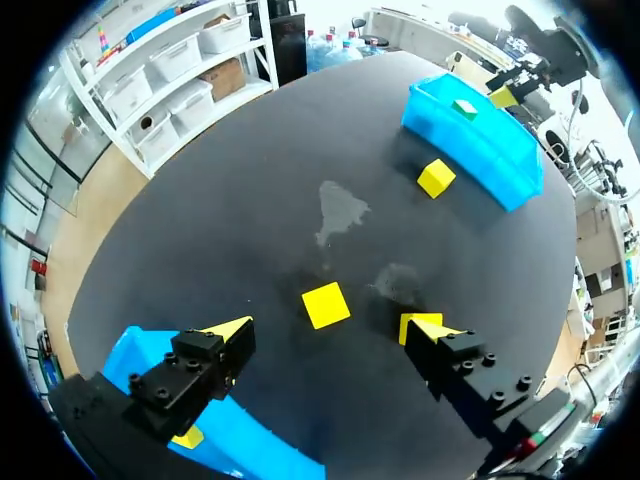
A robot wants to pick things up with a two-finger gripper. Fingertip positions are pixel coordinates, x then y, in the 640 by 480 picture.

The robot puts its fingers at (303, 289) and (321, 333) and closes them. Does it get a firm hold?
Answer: Yes

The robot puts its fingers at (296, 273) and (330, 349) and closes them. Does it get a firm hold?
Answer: Yes

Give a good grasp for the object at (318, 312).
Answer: [[298, 316], [352, 295]]

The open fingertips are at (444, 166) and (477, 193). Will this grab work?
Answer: No

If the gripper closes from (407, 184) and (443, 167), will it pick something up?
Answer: Yes

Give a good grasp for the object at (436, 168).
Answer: [[412, 169], [451, 198]]

